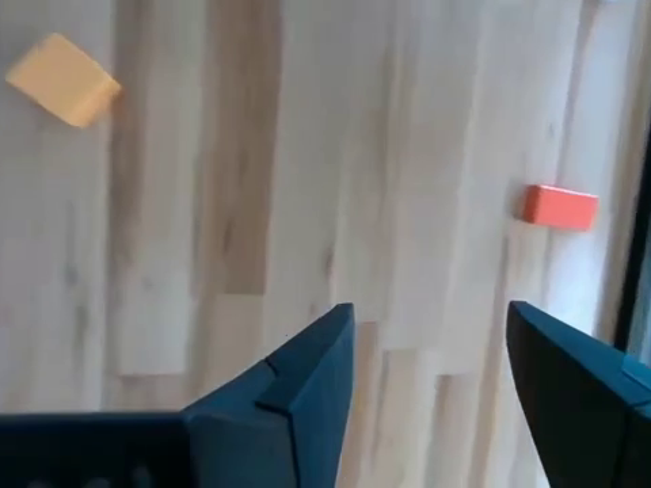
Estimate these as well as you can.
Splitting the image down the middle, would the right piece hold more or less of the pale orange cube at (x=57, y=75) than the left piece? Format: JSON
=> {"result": "less"}
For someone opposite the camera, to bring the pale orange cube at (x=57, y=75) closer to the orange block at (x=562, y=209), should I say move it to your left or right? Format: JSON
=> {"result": "left"}
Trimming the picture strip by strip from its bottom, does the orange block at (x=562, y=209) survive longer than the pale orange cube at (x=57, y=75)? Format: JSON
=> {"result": "no"}
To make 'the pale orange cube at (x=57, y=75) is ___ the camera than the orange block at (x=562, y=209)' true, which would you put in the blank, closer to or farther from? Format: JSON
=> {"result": "closer to"}
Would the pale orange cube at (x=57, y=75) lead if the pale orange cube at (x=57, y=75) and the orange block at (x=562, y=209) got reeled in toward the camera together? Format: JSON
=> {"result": "yes"}
